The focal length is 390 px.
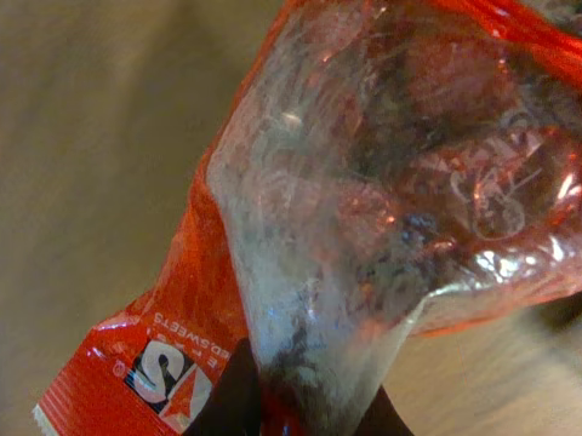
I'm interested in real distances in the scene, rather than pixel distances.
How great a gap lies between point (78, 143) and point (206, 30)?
10.7cm

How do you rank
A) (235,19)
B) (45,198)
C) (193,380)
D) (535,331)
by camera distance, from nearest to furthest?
1. (193,380)
2. (535,331)
3. (235,19)
4. (45,198)

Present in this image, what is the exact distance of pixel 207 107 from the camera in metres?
0.226

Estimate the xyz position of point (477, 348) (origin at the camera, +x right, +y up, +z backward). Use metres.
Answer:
(0.095, -0.067, -0.199)

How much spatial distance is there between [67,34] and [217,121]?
0.117 m

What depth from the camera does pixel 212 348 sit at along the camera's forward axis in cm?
10.9

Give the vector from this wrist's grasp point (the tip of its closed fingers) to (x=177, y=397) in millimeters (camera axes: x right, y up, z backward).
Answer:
(-32, -14, -12)

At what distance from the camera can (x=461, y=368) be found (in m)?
0.201

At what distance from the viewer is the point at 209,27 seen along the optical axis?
0.733 feet

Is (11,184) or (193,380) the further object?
(11,184)

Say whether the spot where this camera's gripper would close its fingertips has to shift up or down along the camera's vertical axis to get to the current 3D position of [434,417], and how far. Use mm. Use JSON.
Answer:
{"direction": "down", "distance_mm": 71}

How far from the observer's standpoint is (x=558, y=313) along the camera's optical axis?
19.0 centimetres

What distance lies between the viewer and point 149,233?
238 millimetres

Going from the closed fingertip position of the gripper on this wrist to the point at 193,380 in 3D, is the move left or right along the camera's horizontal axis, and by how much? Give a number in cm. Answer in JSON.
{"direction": "left", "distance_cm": 2.7}

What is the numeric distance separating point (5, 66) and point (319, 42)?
0.225 metres

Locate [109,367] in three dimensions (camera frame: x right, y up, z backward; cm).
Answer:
(-5.2, -4.3, -11.3)

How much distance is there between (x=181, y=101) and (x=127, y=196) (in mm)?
67

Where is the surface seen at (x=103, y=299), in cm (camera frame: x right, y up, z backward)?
(-11.8, -5.1, -24.8)

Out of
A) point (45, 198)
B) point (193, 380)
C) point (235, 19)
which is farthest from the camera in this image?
point (45, 198)

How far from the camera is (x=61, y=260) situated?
253 millimetres

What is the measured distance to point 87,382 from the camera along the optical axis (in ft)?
0.369

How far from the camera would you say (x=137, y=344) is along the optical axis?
114 millimetres

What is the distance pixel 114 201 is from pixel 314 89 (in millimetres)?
157

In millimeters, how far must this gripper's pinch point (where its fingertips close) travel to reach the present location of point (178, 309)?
40

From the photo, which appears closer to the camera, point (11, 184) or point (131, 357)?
point (131, 357)

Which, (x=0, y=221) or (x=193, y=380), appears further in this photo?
(x=0, y=221)
